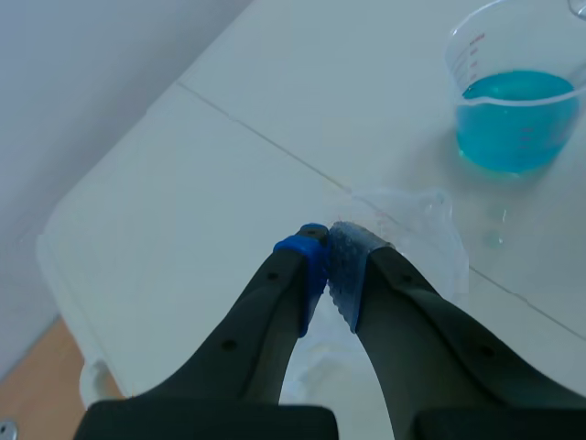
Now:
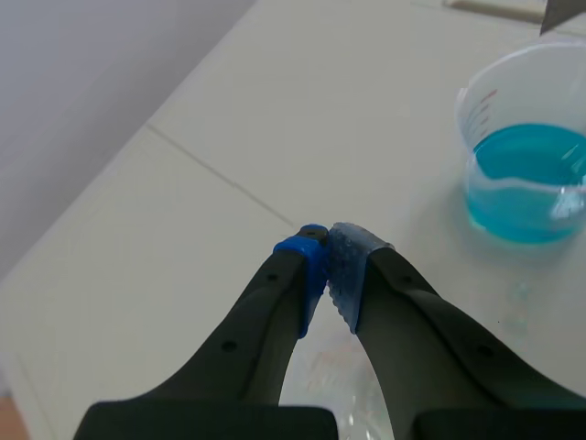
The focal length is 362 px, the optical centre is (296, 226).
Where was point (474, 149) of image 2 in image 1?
[465, 91]
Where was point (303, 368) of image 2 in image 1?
hidden
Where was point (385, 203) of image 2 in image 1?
[387, 146]
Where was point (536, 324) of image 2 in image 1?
[515, 239]
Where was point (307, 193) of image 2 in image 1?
[316, 141]
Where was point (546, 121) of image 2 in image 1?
[530, 65]
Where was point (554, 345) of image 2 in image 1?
[530, 255]
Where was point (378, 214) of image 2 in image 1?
[380, 155]
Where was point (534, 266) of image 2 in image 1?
[516, 192]
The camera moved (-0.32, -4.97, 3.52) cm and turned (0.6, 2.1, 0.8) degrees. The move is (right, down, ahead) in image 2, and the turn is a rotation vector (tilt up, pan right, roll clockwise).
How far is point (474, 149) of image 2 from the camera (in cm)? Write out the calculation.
In image 1: (465, 91)
Lens distortion: small
Corrected for the turn = (465, 91) rotated by (-0.6, -2.1, -0.8) degrees = (447, 95)
Shift in y = 95 - 149 = -54 px
Pixels from centre = 95 - 226 = -131 px
Depth = (focal length * move down - pixels from centre * move ahead) / shift = (362 * (-4.97) - (-131) * 3.52) / (-54) = (-1799.14 - (-461.12)) / (-54) = -1338.02 / (-54) = 24.8 cm
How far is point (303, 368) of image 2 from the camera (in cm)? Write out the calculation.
In image 1: hidden, so can't triangulate
Depth by eye: about 25.2 cm
